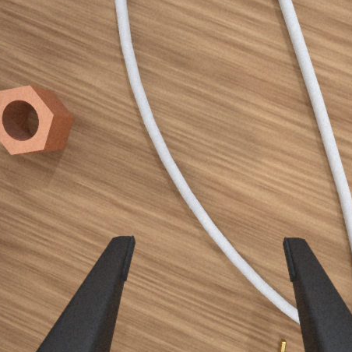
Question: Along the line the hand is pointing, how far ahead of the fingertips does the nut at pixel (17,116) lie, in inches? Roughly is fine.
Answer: 3 inches

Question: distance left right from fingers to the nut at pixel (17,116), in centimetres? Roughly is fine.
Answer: left: 10 centimetres

